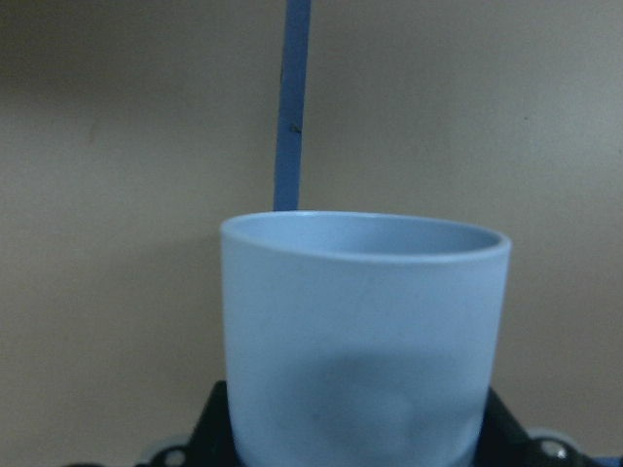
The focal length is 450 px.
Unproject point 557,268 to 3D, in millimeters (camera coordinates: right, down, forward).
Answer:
(111, 15, 206)

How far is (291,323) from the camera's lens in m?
0.107

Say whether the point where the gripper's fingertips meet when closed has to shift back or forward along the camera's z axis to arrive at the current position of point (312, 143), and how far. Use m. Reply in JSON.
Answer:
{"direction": "forward", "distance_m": 0.023}

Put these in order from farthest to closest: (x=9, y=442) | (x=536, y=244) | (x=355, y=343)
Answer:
(x=536, y=244) > (x=9, y=442) > (x=355, y=343)

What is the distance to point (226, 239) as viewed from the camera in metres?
0.168

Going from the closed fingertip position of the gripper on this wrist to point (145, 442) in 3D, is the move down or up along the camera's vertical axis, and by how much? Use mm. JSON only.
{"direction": "down", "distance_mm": 21}

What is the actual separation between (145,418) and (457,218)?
15.0 centimetres

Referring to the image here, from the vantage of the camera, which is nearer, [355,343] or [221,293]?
[355,343]

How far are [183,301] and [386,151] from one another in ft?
0.336

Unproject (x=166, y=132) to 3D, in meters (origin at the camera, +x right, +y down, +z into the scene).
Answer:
(-0.056, -0.039, 0.173)

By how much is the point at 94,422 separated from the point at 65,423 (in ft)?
0.033

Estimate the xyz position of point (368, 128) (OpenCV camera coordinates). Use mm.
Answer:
(23, -44, 188)

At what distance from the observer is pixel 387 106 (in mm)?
190

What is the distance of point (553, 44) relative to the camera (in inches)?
8.08

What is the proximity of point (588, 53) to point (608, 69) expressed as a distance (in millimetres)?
13

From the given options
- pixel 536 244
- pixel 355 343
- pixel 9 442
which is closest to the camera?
pixel 355 343

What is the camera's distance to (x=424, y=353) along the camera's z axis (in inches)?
4.42

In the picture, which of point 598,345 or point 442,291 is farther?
point 598,345

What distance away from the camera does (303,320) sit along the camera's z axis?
107 mm

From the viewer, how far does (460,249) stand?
7.40 inches

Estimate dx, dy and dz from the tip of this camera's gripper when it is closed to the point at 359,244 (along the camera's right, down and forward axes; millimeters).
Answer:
(6, -54, 14)

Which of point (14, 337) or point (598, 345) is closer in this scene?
point (14, 337)

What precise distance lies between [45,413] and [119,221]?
0.075 meters

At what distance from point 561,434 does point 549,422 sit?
0.010 meters

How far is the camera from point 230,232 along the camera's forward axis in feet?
0.545

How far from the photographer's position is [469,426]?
129mm

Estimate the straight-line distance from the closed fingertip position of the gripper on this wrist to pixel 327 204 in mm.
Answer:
75
